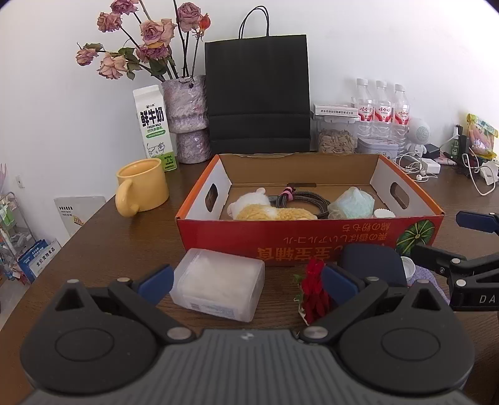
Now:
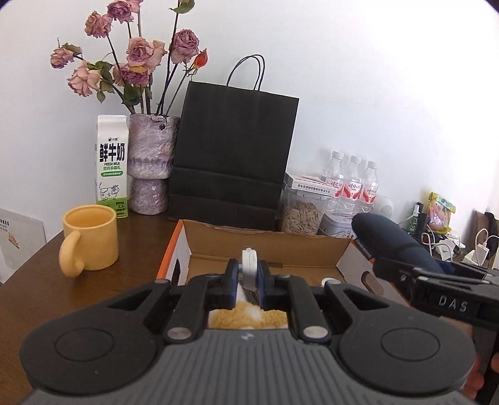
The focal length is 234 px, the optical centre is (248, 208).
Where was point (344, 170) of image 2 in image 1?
[372, 96]
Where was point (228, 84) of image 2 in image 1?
[241, 37]
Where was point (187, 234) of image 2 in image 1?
[225, 166]
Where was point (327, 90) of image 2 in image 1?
[337, 23]
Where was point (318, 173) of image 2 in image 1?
[348, 101]
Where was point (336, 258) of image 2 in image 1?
[368, 176]
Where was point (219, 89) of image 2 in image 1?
[232, 43]
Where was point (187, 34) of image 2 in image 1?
[188, 6]
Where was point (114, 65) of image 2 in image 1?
[135, 48]
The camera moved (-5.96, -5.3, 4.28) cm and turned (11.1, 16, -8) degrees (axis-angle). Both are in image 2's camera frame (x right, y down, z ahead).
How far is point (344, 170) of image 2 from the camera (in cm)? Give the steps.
Match in image 1: (372, 96)
Lens distortion: too large to triangulate
Depth by eye ≈ 61.9 cm
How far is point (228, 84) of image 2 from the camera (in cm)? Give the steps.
Match in image 1: (241, 37)
Lens distortion: too large to triangulate
Depth by eye ≈ 53.9 cm
